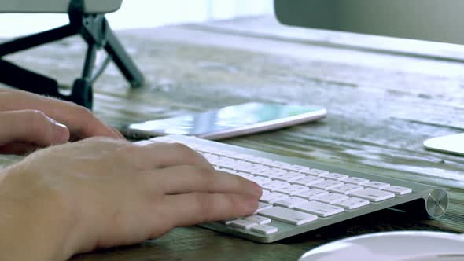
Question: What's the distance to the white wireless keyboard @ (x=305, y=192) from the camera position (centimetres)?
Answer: About 79.3 cm from the camera.

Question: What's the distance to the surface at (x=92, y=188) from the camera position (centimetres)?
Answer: About 73.6 cm from the camera.

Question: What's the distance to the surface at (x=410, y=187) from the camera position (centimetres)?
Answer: About 80.2 cm from the camera.

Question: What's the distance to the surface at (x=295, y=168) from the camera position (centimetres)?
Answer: About 85.3 cm from the camera.

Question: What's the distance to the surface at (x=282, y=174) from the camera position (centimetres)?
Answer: About 84.2 cm from the camera.

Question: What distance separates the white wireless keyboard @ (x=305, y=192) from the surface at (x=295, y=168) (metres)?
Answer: 0.062 m

